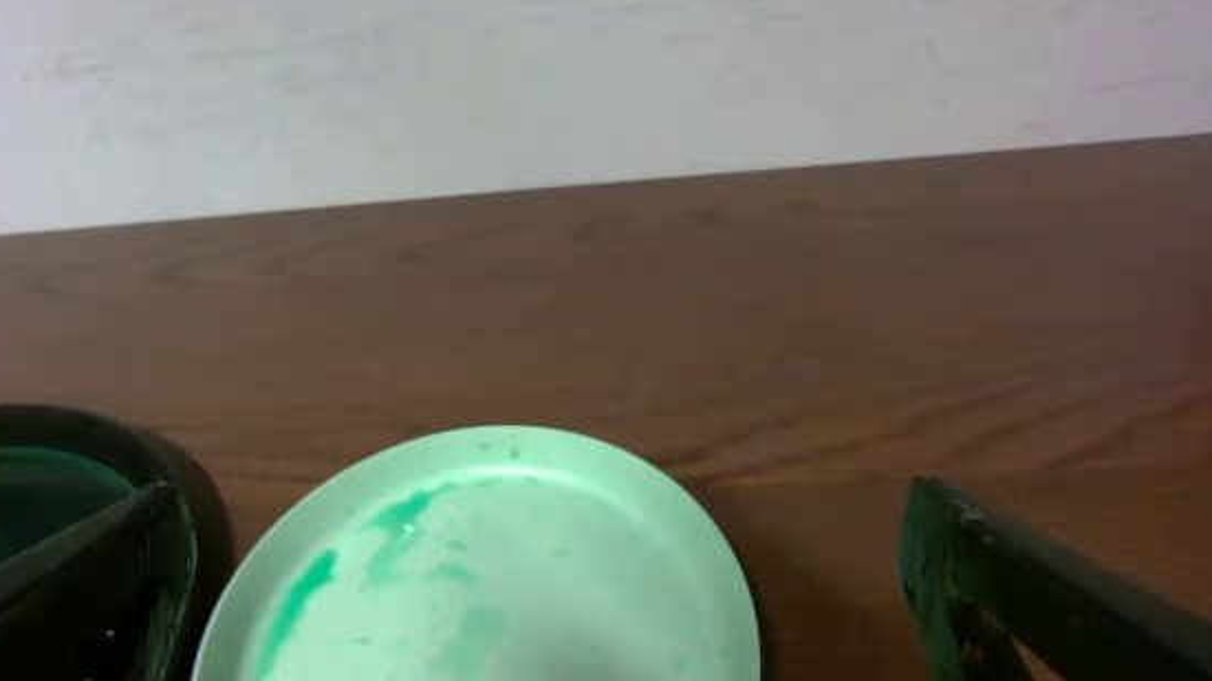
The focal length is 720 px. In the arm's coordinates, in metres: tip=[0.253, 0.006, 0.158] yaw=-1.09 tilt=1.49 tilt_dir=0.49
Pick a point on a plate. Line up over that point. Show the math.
Plate: pixel (501, 556)
Going straight down, the gripper lands: below the picture
Gap right in the picture: about -0.035 m
Gap up in the picture: about 0.132 m
Picture right, in the arm's axes = (cos(yaw), sin(yaw)) = (cos(-1.09), sin(-1.09)) = (0.462, -0.887)
Picture up, in the arm's axes = (-sin(yaw), cos(yaw)) = (0.887, 0.462)
Move = gap right * picture right + gap up * picture up = -0.035 * (0.462, -0.887) + 0.132 * (0.887, 0.462) = (0.101, 0.092) m
Goal = tip + move = (0.253, 0.006) + (0.101, 0.092) = (0.354, 0.098) m
Distance to move = sqrt(0.101^2 + 0.092^2) = 0.137 m
Lined up to begin with (within 0.02 m)? 0.137 >= 0.02, so no
